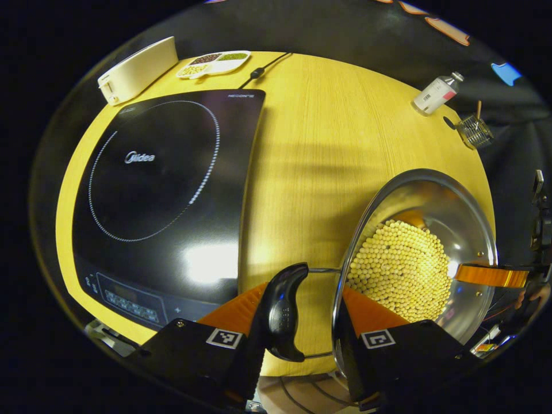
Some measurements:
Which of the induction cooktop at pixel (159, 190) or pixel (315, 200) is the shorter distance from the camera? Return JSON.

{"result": "induction cooktop at pixel (159, 190)"}

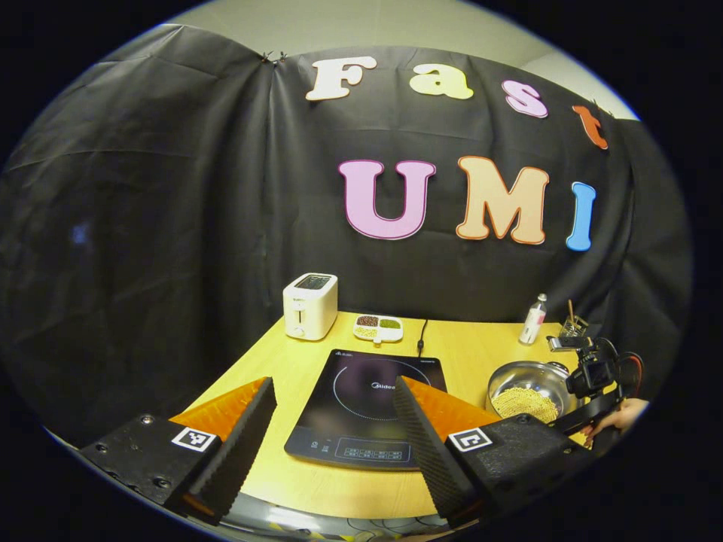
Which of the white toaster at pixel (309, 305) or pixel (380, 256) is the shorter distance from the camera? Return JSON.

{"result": "white toaster at pixel (309, 305)"}

